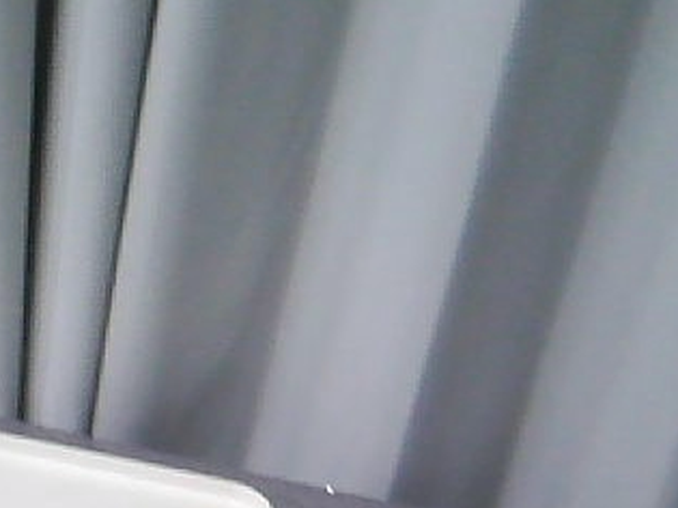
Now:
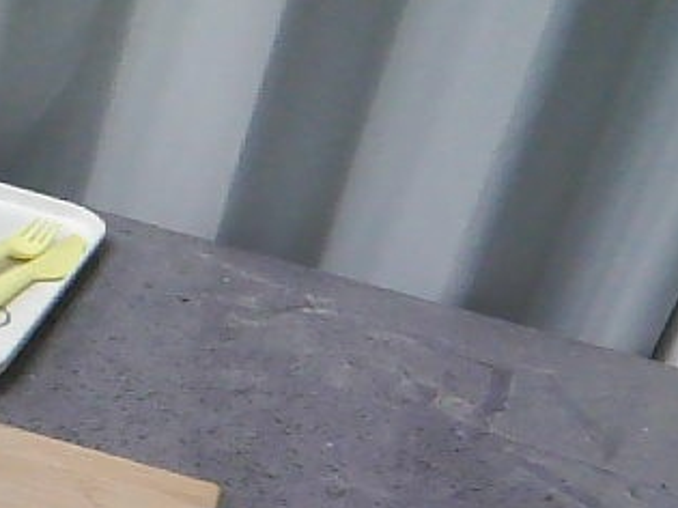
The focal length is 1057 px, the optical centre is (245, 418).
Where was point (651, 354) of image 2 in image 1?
out of view
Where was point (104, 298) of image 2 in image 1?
out of view
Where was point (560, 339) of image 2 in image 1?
out of view
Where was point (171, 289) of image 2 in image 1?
out of view
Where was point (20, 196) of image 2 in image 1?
[188, 480]
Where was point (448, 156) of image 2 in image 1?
[636, 399]
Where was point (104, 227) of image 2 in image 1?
out of view
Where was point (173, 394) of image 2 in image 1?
out of view
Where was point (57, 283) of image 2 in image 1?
out of view
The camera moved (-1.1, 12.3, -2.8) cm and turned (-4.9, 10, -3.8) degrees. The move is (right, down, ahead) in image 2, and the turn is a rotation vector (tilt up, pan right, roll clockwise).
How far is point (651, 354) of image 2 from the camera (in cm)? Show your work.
Same point in image 1: out of view, so can't triangulate
Depth by eye ≈ 76.8 cm
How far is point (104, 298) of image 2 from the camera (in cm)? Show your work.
Same point in image 1: out of view, so can't triangulate
Depth by eye ≈ 63.0 cm
